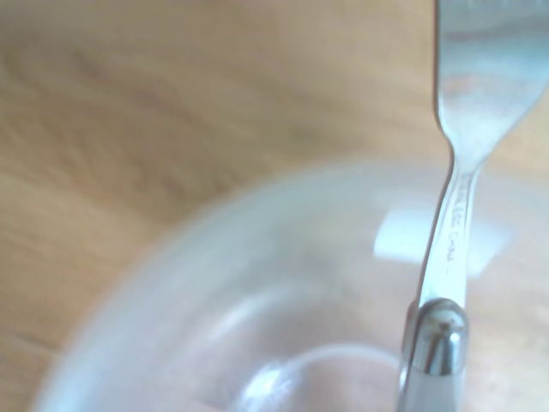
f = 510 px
Query: So how far is the spot at pixel (208, 75) from the blurred bowl near (214, 292)?
Result: 8.8 centimeters
Query: please estimate depth for the spot at pixel (66, 141)
Result: 20.2 centimeters
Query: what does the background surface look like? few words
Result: brown wood grain
Query: 30 centimeters: is the blurred bowl near (214, 292) farther than that from the camera?
Result: No
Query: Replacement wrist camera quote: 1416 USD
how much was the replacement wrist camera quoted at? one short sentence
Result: It was quoted at 1416 USD.
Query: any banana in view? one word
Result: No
Query: what depth is the spot at pixel (105, 291) at
Result: 19.4 centimeters
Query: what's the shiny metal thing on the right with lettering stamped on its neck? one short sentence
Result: It's a fork.
